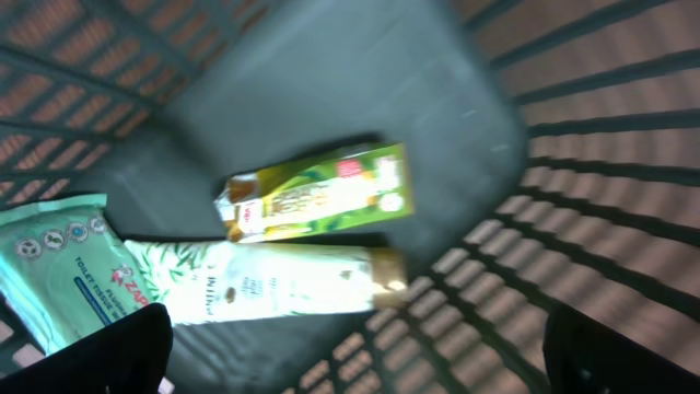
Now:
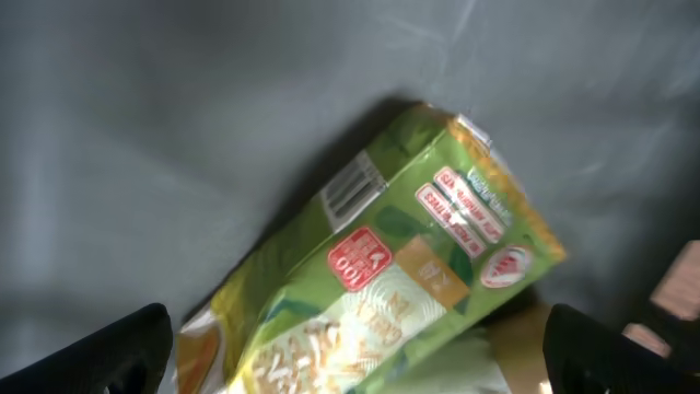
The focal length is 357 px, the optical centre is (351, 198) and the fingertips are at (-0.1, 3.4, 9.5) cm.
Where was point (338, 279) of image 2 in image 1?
[336, 173]
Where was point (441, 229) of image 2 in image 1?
[379, 173]
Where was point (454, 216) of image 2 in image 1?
[383, 171]
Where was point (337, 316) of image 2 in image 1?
[329, 186]
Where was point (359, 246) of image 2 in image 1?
[352, 164]
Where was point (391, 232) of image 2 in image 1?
[360, 166]
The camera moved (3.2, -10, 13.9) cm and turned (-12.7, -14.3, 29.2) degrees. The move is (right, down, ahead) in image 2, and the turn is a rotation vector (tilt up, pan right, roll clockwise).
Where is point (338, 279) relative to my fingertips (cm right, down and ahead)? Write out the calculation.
In image 1: (336, 173)
Lens distortion: small
Corrected for the turn = (336, 173) rotated by (12.7, 14.3, -29.2) degrees = (392, 81)
Shift in y = 81 - 279 = -198 px
Pixels from centre = 81 - 198 = -117 px
Depth = (focal length · move down - pixels from centre · move ahead) / shift = (357 · (-10) - (-117) · 13.9) / (-198) = (-3570 - (-1626.3)) / (-198) = -1943.7 / (-198) = 9.8 cm
Right of the camera = (x - centre x) · depth / focal length = (338 - 351) · 9.8 / 357 = -0.4 cm
Down from the camera = (y - centre y) · depth / focal length = (279 - 198) · 9.8 / 357 = 2.2 cm
From the fingertips = (right, down, depth) - fingertips = (-0.4, 2.2, 9.8) - (-0.1, 3.4, 9.5) = (-0.3, -1.2, 0.3) cm
Between the fingers? maybe
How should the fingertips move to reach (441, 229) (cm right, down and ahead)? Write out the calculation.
In image 1: (379, 173)
Lens distortion: small
Corrected for the turn = (379, 173) rotated by (12.7, 14.3, -29.2) degrees = (433, 55)
Shift in y = 55 - 229 = -174 px
Pixels from centre = 55 - 198 = -143 px
Depth = (focal length · move down - pixels from centre · move ahead) / shift = (357 · (-10) - (-143) · 13.9) / (-174) = (-3570 - (-1987.7)) / (-174) = -1582.3 / (-174) = 9.1 cm
Right of the camera = (x - centre x) · depth / focal length = (441 - 351) · 9.1 / 357 = 2.3 cm
Down from the camera = (y - centre y) · depth / focal length = (229 - 198) · 9.1 / 357 = 0.8 cm
From the fingertips = (right, down, depth) - fingertips = (2.3, 0.8, 9.1) - (-0.1, 3.4, 9.5) = (2.4, -2.6, -0.4) cm
Between the fingers? no
